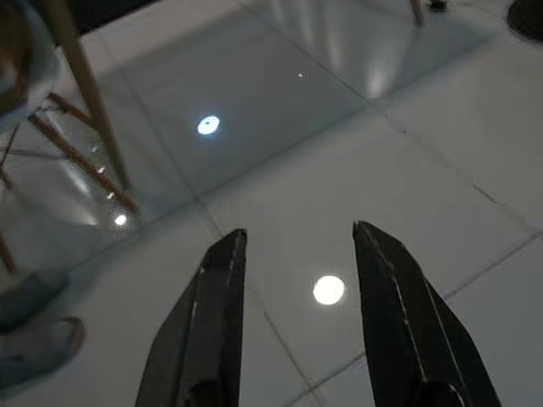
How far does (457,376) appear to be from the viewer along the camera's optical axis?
0.222ft

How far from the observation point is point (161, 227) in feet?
3.539

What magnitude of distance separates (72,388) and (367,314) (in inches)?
37.39

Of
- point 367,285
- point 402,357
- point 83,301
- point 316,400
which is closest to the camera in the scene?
point 402,357

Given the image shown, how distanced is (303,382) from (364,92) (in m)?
0.782

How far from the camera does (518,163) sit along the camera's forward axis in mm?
988

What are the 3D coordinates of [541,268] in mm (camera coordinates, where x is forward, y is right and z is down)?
(849, 509, 123)

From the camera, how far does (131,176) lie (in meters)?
1.217

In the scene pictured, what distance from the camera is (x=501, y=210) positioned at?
930 mm

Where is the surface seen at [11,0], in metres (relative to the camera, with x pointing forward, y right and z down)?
(0.916, -0.551, -0.430)

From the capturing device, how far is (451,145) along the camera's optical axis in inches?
41.42

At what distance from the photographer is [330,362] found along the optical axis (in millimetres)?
816

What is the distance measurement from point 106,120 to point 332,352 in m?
0.731

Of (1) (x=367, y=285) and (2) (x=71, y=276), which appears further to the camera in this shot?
(2) (x=71, y=276)

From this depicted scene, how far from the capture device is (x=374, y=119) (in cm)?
115.6

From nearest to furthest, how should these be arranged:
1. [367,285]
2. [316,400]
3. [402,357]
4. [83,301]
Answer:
1. [402,357]
2. [367,285]
3. [316,400]
4. [83,301]

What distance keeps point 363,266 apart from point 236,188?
1.005 m

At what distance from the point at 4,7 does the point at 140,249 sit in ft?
1.891

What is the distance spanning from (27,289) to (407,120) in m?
0.986

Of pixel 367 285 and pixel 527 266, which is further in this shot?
pixel 527 266

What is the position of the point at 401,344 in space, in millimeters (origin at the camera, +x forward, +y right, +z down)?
(76, 22, 23)

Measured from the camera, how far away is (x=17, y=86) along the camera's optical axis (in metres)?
0.785
